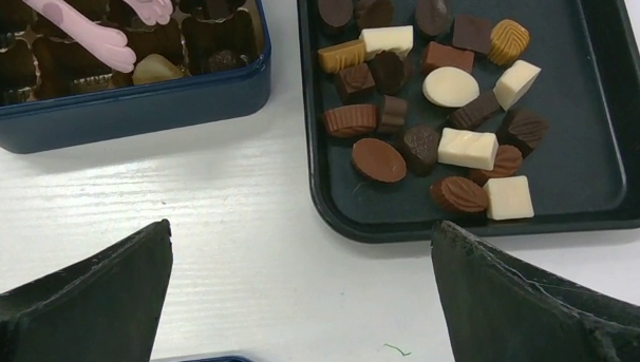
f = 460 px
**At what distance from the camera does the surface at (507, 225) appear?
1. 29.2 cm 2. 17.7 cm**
1. 29.2 cm

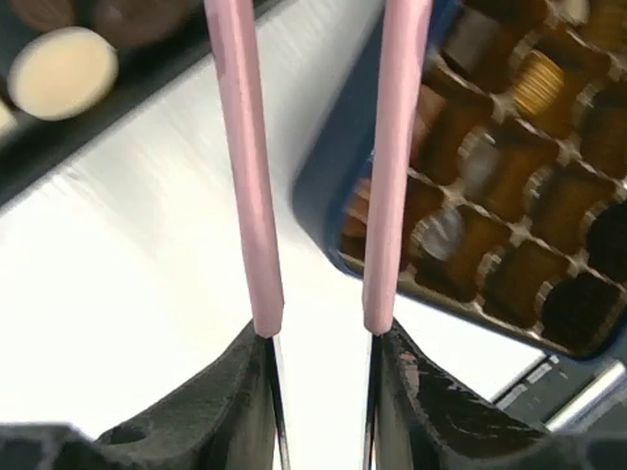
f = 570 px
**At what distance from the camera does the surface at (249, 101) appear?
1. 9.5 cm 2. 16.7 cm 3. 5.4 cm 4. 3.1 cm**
1. 9.5 cm

